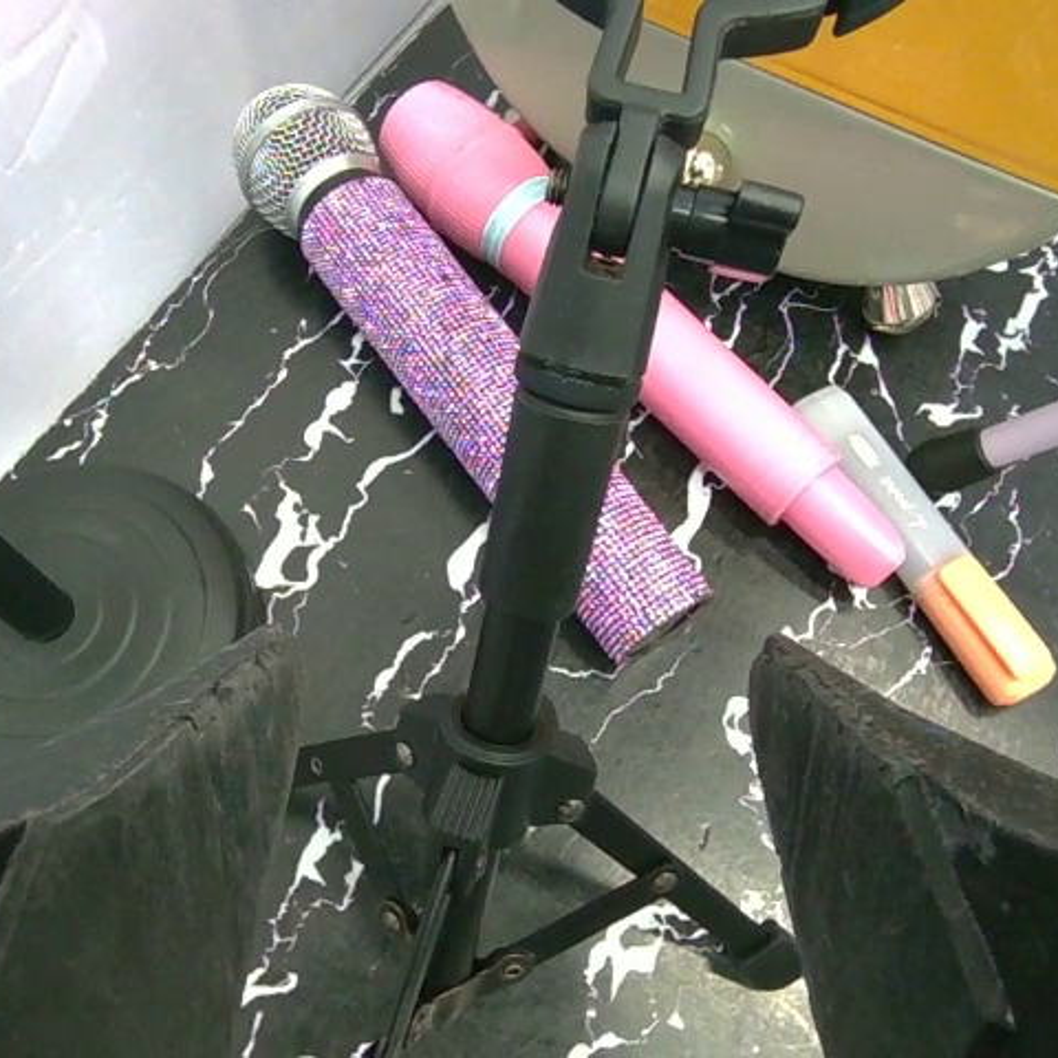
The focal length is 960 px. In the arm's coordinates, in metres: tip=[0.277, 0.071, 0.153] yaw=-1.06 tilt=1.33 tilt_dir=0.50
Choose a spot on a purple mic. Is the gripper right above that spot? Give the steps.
Purple mic: pixel (318, 188)
Spot straight below the gripper: (518, 696)
Offset right in the picture ≈ -0.067 m
Offset up in the picture ≈ 0.197 m
Picture right, in the arm's axes = (cos(yaw), sin(yaw)) = (cos(-1.06), sin(-1.06)) = (0.489, -0.872)
Picture up, in the arm's axes = (-sin(yaw), cos(yaw)) = (0.872, 0.489)
Move = offset right * picture right + offset up * picture up = -0.067 * (0.489, -0.872) + 0.197 * (0.872, 0.489) = (0.139, 0.155) m
Goal = tip + move = (0.277, 0.071) + (0.139, 0.155) = (0.416, 0.226) m
Distance to move = sqrt(0.139^2 + 0.155^2) = 0.208 m
Lined up (within 0.02 m)? 0.208 >= 0.02, so no
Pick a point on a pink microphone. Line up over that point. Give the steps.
Pink microphone: pixel (461, 159)
Spot straight below the gripper: (518, 696)
Offset right in the picture ≈ -0.020 m
Offset up in the picture ≈ 0.210 m
Picture right, in the arm's axes = (cos(yaw), sin(yaw)) = (cos(-1.06), sin(-1.06)) = (0.489, -0.872)
Picture up, in the arm's axes = (-sin(yaw), cos(yaw)) = (0.872, 0.489)
Move = offset right * picture right + offset up * picture up = -0.020 * (0.489, -0.872) + 0.210 * (0.872, 0.489) = (0.173, 0.120) m
Goal = tip + move = (0.277, 0.071) + (0.173, 0.120) = (0.450, 0.191) m
Distance to move = sqrt(0.173^2 + 0.120^2) = 0.211 m
Lined up already (within 0.02 m)? 0.211 >= 0.02, so no
